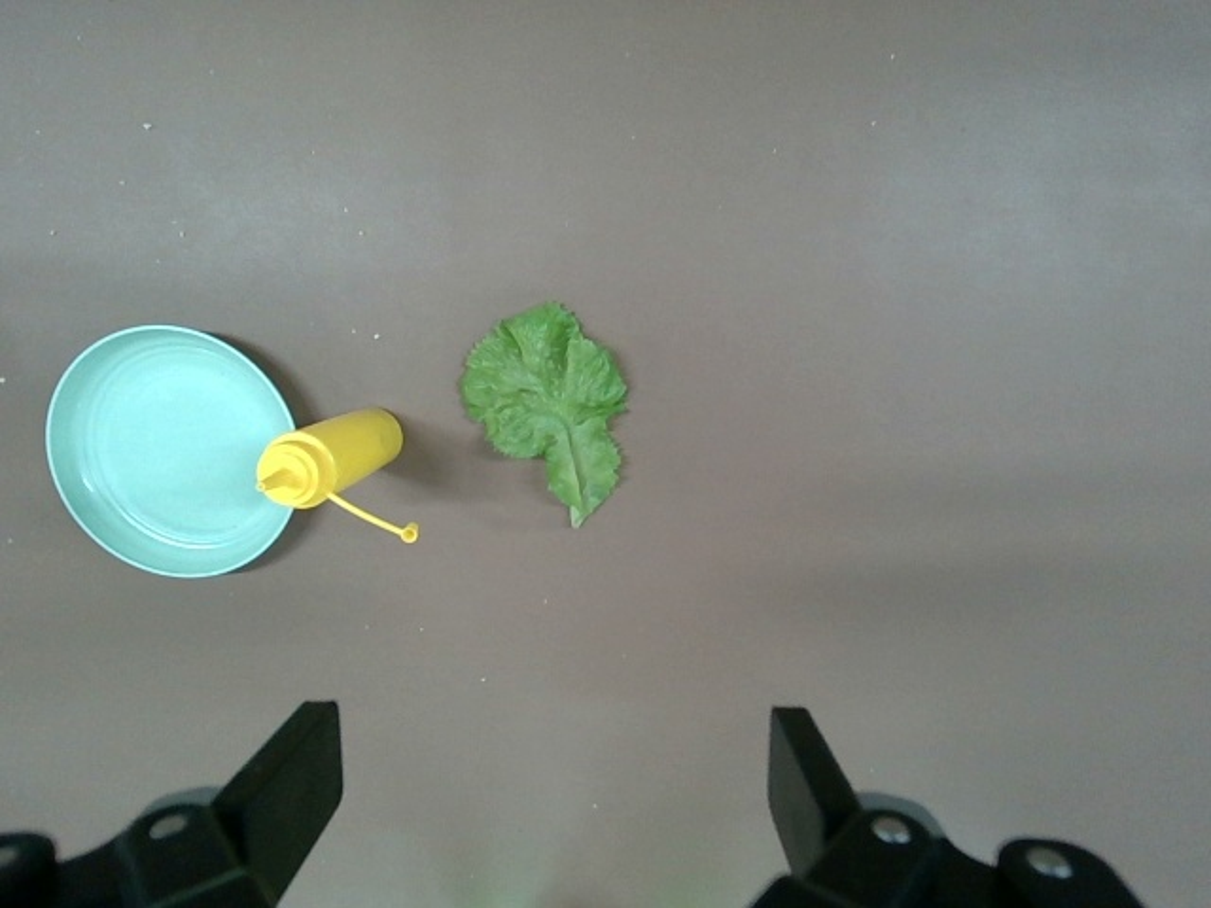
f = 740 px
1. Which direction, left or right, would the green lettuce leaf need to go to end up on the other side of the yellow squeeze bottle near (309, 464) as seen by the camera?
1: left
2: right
1: left
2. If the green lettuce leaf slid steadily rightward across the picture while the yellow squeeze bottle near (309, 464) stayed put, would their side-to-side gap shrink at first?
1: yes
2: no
2: no
